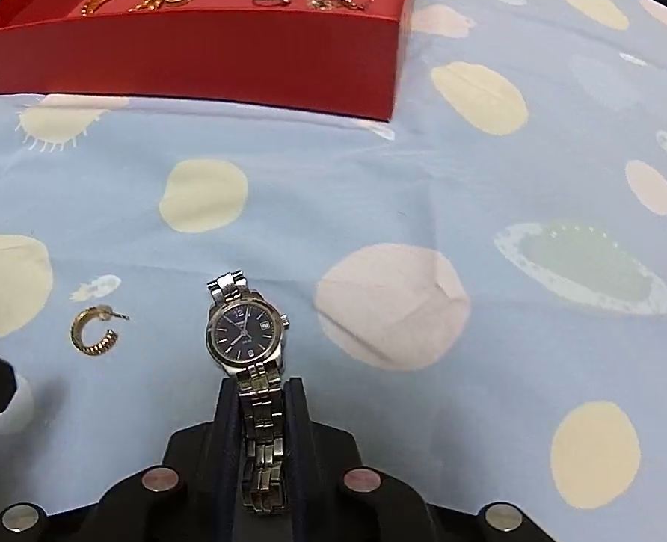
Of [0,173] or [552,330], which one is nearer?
[552,330]

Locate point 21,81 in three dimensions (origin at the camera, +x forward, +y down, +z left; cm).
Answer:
(19.9, -10.9, 17.1)

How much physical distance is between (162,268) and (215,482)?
91mm

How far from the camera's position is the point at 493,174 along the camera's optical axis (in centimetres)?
17.1

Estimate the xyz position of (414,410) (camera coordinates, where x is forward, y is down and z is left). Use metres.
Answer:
(0.129, 0.040, -0.024)

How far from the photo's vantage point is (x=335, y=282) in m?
0.149

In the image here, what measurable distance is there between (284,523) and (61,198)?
0.508 ft

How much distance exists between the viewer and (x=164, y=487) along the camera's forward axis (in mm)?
74

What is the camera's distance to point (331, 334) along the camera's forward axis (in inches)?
5.54

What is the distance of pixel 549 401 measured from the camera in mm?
128

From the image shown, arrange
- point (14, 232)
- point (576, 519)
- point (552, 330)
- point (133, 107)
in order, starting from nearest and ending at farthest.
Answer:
point (576, 519) → point (552, 330) → point (14, 232) → point (133, 107)

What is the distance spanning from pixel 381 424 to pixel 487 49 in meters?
0.191

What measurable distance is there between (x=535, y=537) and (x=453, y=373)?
7.2 cm

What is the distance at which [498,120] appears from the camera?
186 mm

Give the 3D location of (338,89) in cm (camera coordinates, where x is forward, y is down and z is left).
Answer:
(17.2, -7.1, -0.4)

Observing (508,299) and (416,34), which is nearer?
(508,299)

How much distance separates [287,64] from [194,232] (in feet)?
0.246

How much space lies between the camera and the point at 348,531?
7.1 cm

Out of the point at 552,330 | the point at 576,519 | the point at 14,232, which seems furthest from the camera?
the point at 14,232

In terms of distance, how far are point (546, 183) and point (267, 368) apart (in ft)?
0.422

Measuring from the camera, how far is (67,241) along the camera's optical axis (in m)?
0.158

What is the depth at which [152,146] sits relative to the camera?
0.179 m

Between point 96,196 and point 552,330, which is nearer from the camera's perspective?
point 552,330
